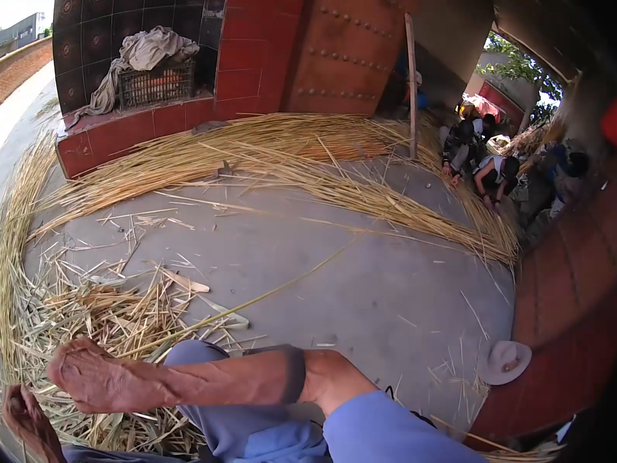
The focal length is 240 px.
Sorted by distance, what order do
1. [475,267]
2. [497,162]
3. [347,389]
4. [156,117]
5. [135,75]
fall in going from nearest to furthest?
[347,389], [135,75], [156,117], [475,267], [497,162]

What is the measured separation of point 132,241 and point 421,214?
146.0 centimetres

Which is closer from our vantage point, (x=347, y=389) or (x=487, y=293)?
(x=347, y=389)

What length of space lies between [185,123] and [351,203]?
1.008 meters

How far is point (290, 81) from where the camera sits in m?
1.336

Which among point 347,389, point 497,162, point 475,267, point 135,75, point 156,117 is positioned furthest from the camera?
point 497,162

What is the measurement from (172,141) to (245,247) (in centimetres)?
72.5

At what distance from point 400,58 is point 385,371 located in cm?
217.4

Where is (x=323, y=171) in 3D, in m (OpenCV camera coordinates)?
(0.087, -0.331, 1.279)

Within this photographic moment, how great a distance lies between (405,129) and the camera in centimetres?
208.8

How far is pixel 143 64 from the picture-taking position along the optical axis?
2.175ft

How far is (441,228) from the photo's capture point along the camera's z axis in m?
1.256

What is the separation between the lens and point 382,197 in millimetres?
1248

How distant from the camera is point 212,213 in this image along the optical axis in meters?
0.959

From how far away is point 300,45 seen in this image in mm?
1165

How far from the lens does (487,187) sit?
1.513 m

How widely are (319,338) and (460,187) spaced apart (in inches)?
65.26

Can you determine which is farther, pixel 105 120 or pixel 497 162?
pixel 497 162

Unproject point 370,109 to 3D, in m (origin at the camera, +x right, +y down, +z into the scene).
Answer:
(0.577, -1.063, 1.854)

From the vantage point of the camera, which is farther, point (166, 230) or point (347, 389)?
point (166, 230)

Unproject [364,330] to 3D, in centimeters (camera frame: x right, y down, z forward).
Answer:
(22.3, 37.8, 84.3)

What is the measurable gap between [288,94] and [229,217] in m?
0.980

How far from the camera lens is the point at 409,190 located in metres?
1.467
